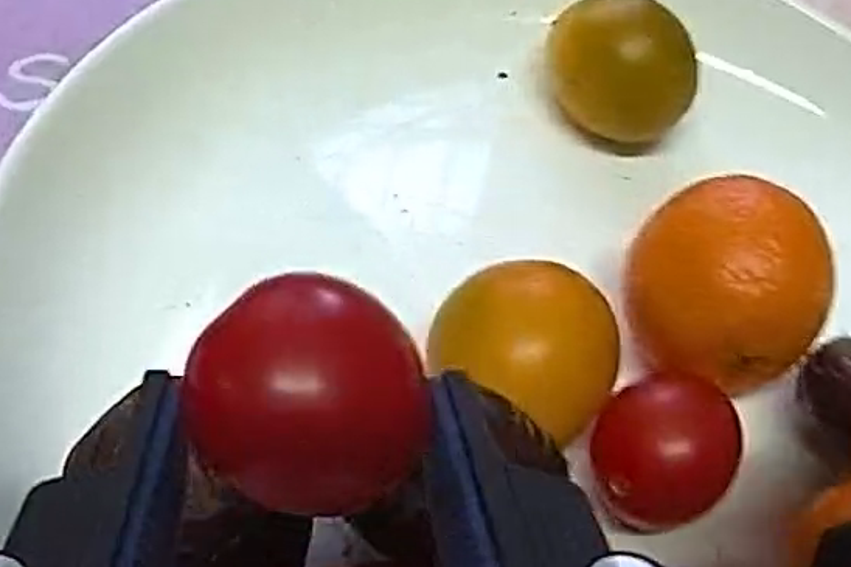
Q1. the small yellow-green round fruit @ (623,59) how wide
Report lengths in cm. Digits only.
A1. 4.0

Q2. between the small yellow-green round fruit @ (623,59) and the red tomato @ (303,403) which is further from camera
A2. small yellow-green round fruit

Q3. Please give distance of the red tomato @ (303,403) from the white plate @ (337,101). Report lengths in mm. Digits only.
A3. 143

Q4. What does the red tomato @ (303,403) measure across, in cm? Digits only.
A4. 3.0

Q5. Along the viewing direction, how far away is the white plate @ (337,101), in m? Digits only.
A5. 0.242

